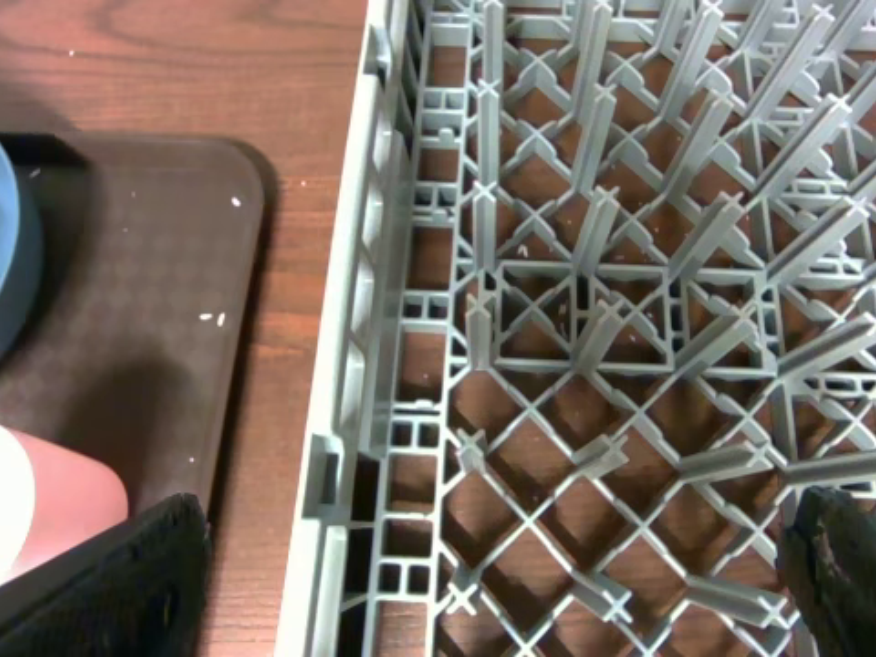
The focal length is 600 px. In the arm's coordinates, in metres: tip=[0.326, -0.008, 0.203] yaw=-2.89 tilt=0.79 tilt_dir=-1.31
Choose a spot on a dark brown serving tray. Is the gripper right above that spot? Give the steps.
Dark brown serving tray: pixel (110, 384)
Where the gripper would land: (491, 547)
Gap right in the image ~ -0.207 m
Gap up in the image ~ 0.080 m
Image right, in the arm's axes = (cos(yaw), sin(yaw)) = (cos(-2.89), sin(-2.89)) = (-0.969, -0.249)
Image up, in the arm's axes = (-sin(yaw), cos(yaw)) = (0.249, -0.969)
Move = gap right * image right + gap up * image up = -0.207 * (-0.969, -0.249) + 0.080 * (0.249, -0.969) = (0.221, -0.026) m
Target = tip + move = (0.326, -0.008) + (0.221, -0.026) = (0.547, -0.034) m
Distance to move = sqrt(0.221**2 + (-0.026)**2) = 0.223 m
Lined up (within 0.02 m)? 0.223 >= 0.02, so no
